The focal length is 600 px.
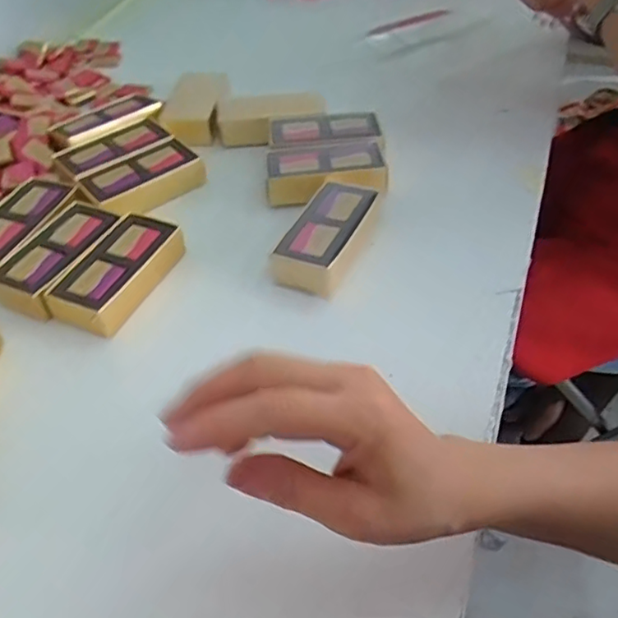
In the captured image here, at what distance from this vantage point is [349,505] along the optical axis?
242 millimetres

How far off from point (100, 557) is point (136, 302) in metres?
0.206

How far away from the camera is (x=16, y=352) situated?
464 millimetres

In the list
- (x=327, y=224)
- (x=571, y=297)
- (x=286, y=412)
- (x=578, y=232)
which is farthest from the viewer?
(x=578, y=232)

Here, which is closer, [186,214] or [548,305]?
[186,214]

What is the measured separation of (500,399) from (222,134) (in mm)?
411

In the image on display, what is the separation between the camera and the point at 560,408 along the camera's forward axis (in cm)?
103.1

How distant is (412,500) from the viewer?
0.247 m

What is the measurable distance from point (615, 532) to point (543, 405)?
79.8 cm

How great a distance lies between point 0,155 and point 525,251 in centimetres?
53.5

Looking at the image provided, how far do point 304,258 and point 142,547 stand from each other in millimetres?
247

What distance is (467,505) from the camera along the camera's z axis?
27.0 centimetres

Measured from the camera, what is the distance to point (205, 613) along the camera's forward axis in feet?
1.093

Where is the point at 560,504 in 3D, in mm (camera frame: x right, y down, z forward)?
(124, 97, 296)

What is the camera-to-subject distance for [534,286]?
0.729 metres

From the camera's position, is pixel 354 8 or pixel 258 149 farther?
pixel 354 8

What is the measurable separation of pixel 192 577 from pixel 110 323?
8.24 inches

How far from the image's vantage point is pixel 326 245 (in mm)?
498

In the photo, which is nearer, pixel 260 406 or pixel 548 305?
pixel 260 406

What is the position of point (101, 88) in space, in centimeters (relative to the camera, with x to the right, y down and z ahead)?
(-26.7, -28.4, 76.7)

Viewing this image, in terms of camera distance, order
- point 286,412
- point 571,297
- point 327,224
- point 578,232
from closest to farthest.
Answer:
point 286,412 < point 327,224 < point 571,297 < point 578,232

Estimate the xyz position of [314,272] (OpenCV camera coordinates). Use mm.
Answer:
(4, -30, 484)

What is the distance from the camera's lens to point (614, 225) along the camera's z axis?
2.645 feet
